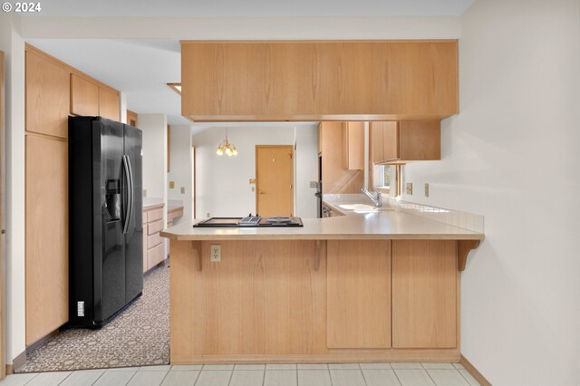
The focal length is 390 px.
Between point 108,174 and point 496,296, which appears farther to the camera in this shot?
point 108,174

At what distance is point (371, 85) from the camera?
2582 mm

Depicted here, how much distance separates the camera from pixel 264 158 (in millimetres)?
7922

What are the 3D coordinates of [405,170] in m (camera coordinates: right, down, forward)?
(1.08, -0.21, 3.61)

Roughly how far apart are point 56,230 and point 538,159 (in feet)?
10.3

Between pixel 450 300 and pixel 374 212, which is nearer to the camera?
pixel 450 300

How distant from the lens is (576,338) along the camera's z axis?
1.57 m

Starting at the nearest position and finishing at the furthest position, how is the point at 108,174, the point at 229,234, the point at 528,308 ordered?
the point at 528,308 < the point at 229,234 < the point at 108,174

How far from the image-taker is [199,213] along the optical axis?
795cm

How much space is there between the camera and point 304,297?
254 centimetres

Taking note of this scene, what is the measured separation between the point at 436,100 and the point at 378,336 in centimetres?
161

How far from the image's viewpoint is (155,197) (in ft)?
17.6

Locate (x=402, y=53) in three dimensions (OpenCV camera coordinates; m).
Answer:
(0.76, -0.94, 2.59)

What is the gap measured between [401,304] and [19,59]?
298 cm

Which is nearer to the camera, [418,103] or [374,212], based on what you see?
[418,103]

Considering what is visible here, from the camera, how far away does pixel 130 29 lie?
8.46 ft

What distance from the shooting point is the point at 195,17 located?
2.57m

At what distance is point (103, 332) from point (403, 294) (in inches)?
91.6

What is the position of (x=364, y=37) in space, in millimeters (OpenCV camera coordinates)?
(502, -1044, 2590)

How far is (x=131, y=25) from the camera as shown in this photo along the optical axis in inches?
102

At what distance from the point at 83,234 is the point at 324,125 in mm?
3680

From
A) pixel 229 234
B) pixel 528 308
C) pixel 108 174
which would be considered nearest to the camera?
pixel 528 308

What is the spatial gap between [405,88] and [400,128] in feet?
1.00
